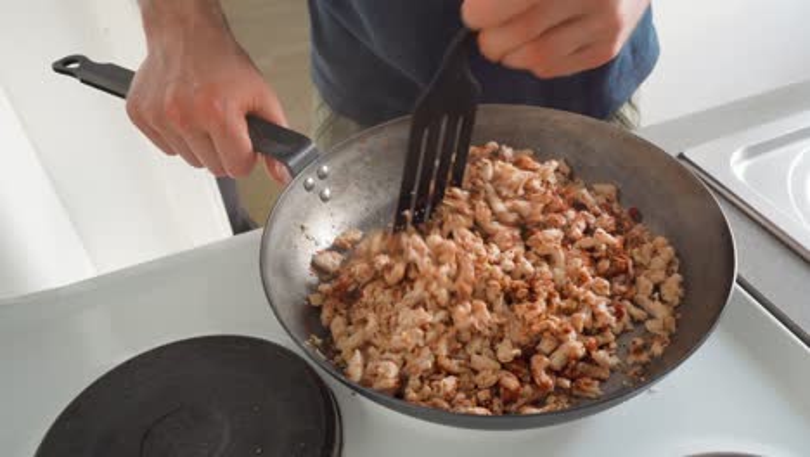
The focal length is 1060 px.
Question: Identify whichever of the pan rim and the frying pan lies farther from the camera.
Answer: the frying pan

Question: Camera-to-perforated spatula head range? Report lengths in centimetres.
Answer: ~71.6 cm

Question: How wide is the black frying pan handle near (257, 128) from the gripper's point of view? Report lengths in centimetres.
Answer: ~2.1 cm

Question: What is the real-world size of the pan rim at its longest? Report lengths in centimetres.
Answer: ~25.5 cm

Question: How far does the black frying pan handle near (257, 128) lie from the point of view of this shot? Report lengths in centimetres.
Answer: ~72.3 cm

